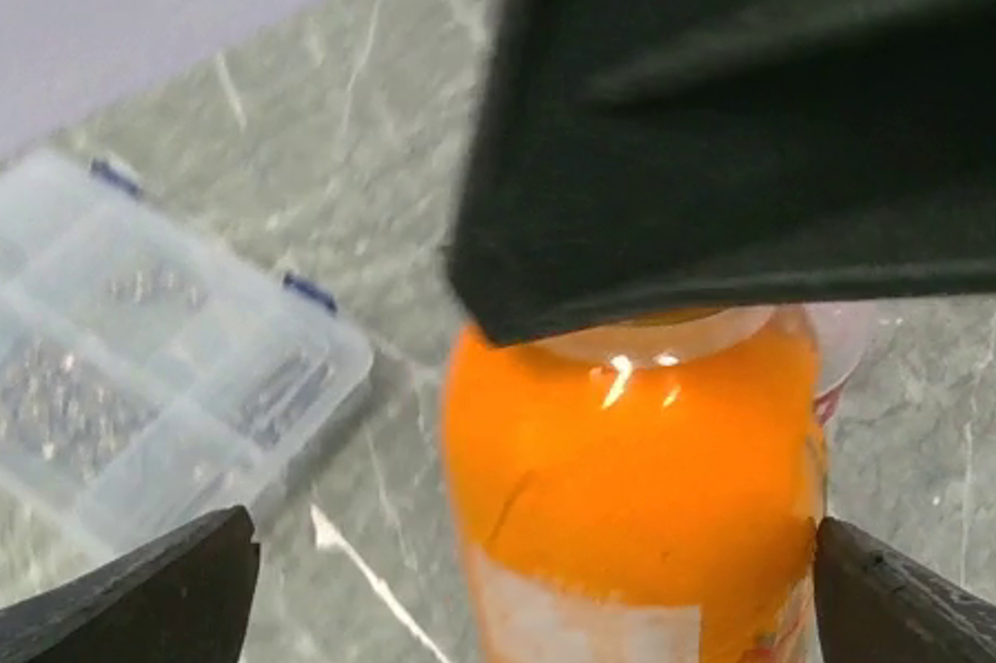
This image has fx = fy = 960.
Should the end effector go left or right so it's aligned with the bottle at (x=635, y=464)? Tell me briefly.
To bring the tool in line with the bottle at (x=635, y=464), nudge it right.

What's the distance from my viewpoint to the bottle at (x=635, y=464) (inches)? Tell me briefly.
From the lens, the bottle at (x=635, y=464) is about 5.0 inches away.

